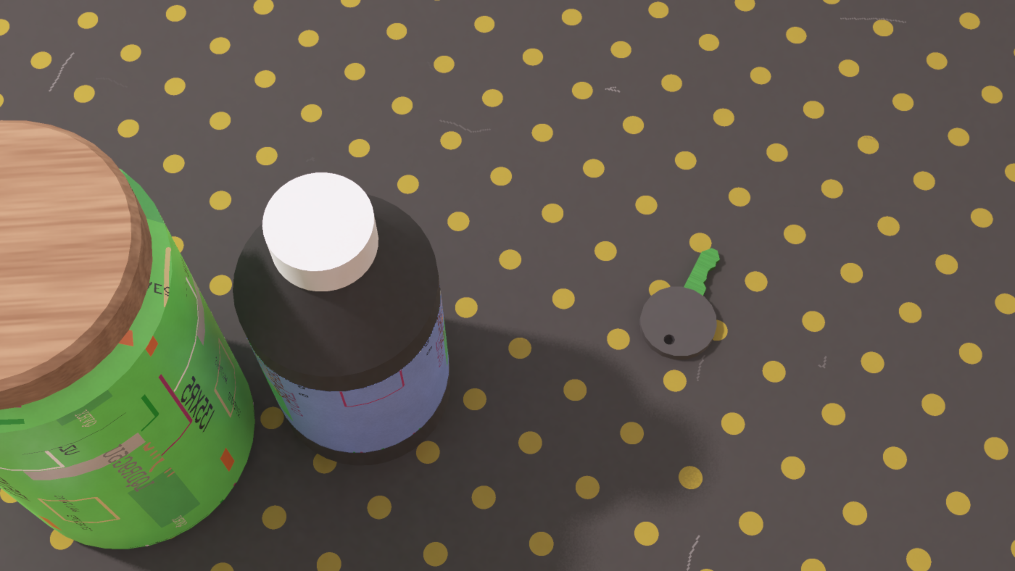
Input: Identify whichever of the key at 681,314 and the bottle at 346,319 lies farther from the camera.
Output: The key
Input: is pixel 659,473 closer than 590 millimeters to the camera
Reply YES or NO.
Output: YES
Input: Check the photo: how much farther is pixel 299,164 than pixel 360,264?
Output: 149 millimeters
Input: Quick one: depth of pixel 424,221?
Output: 487 millimeters
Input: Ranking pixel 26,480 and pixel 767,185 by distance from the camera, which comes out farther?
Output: Pixel 767,185
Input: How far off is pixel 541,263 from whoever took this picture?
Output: 480 millimeters
